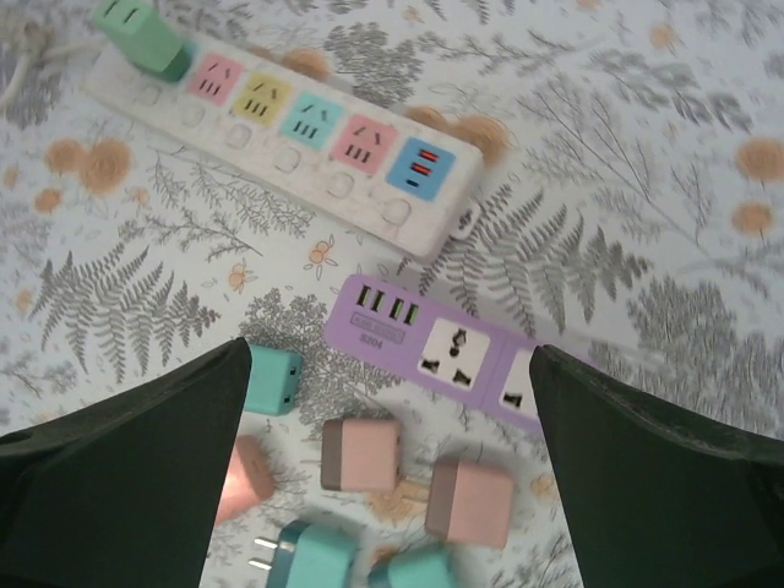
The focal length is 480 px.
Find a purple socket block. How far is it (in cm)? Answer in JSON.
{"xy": [425, 342], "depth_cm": 28.1}
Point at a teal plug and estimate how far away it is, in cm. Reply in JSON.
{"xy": [276, 370], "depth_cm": 29.9}
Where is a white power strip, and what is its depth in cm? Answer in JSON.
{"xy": [396, 178], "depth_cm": 30.2}
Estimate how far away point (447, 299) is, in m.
0.314
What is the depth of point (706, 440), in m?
0.075
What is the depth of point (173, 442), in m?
0.099
